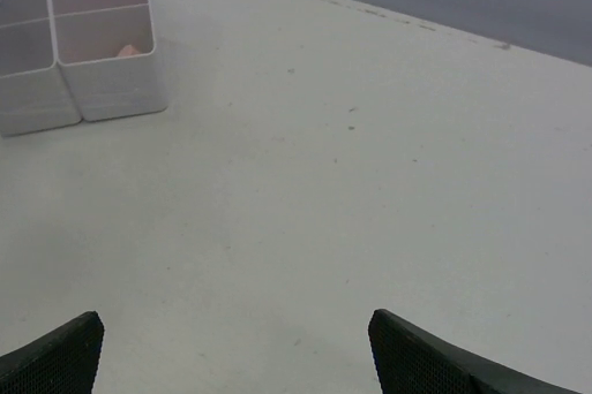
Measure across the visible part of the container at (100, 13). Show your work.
Physical size ≈ 9.5 cm
Edges: (56, 51), (154, 35)
Apparent size = √((154 - 56)² + (51 - 35)²) = 99 px
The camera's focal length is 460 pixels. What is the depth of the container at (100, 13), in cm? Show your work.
Depth = focal length × physical size / apparent size = 460 × 9.5 / 99 = 44.1 cm
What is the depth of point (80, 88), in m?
0.443
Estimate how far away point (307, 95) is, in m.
0.482
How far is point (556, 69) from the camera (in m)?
0.474
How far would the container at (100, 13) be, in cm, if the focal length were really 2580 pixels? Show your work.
Depth = focal length × physical size / apparent size = 2580 × 9.5 / 99 = 247.6 cm
